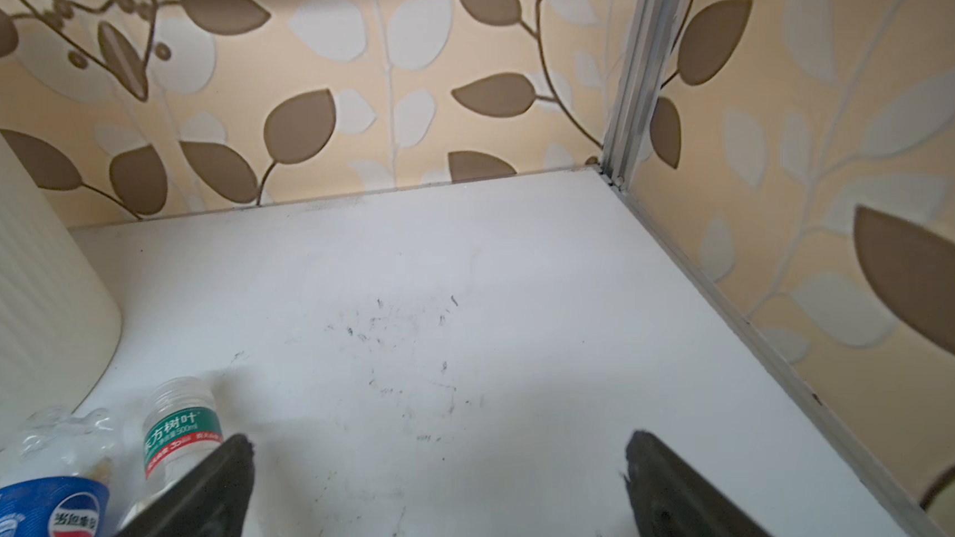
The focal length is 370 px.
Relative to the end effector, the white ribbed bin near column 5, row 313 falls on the left.
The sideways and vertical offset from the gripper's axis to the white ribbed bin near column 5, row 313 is 28.0 centimeters to the left and 5.7 centimeters down.
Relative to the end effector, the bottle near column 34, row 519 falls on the left.
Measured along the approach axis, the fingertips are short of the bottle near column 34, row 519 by 4.8 centimeters.
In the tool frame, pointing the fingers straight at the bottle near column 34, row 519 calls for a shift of 20.4 centimeters to the left and 11.3 centimeters down.
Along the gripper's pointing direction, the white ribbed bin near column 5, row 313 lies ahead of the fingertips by 13.3 centimeters.
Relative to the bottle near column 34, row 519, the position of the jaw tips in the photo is higher.
